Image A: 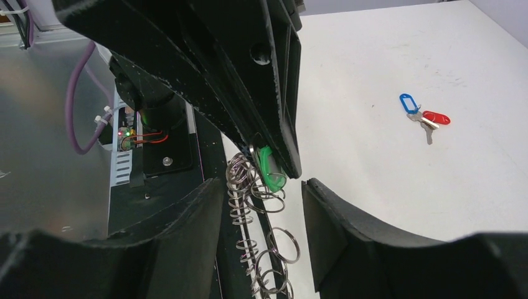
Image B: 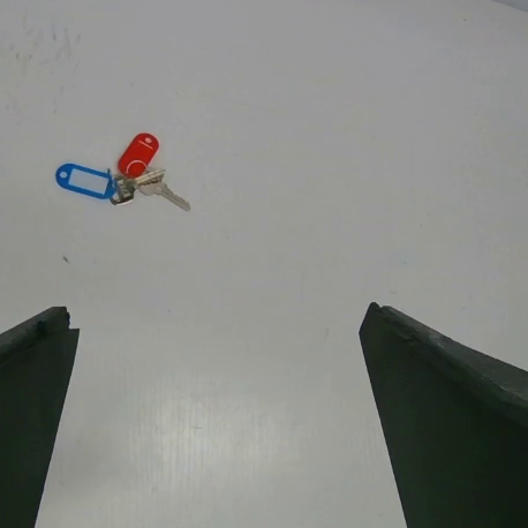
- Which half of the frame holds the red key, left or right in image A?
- right
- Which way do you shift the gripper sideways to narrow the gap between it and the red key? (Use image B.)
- left
